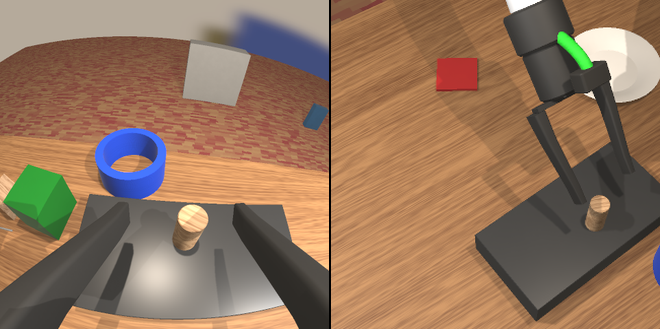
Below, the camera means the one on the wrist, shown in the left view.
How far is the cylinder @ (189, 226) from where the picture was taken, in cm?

Approximately 14.3 centimeters.

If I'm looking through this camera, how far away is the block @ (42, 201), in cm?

Approximately 18.3 centimeters.

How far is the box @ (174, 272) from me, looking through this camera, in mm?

Approximately 165 millimeters.

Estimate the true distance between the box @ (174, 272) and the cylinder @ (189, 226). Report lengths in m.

Approximately 0.061 meters.

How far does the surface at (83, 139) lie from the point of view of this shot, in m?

Approximately 1.355 meters.

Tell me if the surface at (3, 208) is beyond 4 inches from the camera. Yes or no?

Yes.

